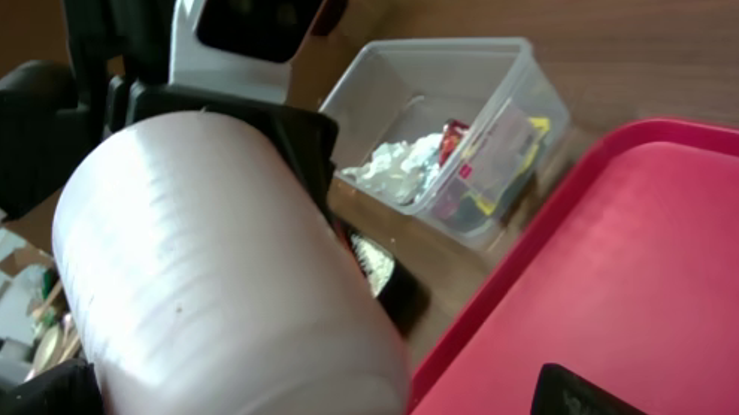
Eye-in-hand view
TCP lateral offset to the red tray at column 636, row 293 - 22.3 centimetres to the right
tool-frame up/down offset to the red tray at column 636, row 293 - 12.1 centimetres down
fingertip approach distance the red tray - 20.8 centimetres
